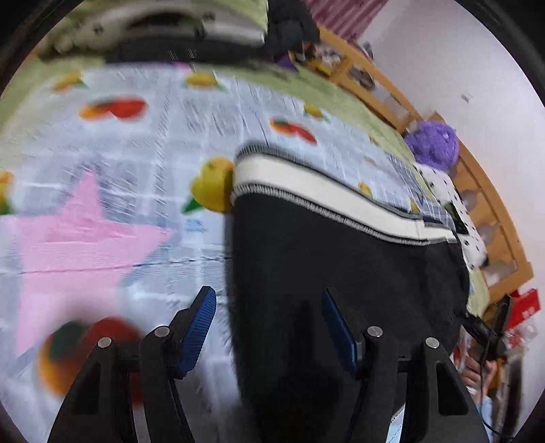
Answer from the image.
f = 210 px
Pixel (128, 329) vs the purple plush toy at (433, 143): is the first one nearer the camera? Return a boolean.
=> true
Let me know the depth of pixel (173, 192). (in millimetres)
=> approximately 148 millimetres
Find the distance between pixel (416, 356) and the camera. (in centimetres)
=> approximately 6.0 centimetres
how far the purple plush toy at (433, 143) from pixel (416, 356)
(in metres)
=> approximately 1.443 metres
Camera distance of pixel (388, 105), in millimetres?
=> approximately 1250 millimetres
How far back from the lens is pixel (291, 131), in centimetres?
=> approximately 27.9 centimetres
